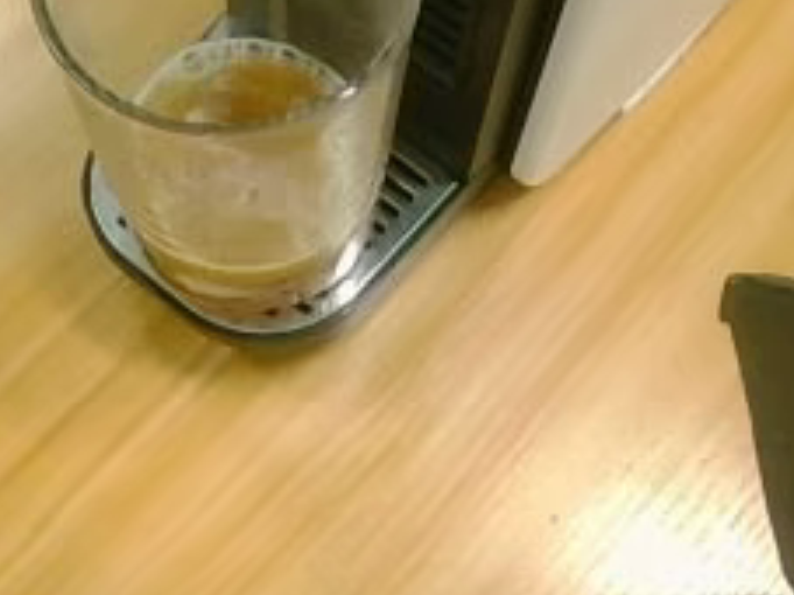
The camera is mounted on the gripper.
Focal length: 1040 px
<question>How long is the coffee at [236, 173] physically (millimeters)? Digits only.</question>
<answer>64</answer>
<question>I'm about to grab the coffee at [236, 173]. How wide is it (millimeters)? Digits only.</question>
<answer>42</answer>
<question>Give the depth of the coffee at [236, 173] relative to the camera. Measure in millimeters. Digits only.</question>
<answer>199</answer>
